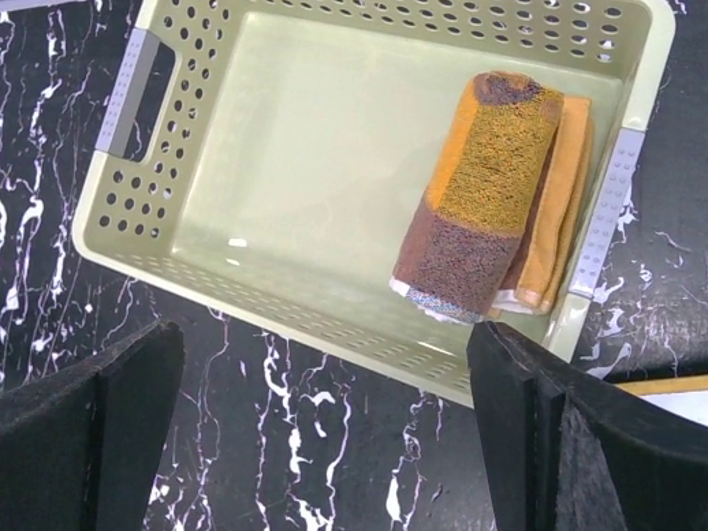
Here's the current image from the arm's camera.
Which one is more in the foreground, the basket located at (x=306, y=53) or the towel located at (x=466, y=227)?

the towel

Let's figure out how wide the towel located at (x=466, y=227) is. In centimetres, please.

5.4 cm

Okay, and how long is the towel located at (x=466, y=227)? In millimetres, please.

128 mm

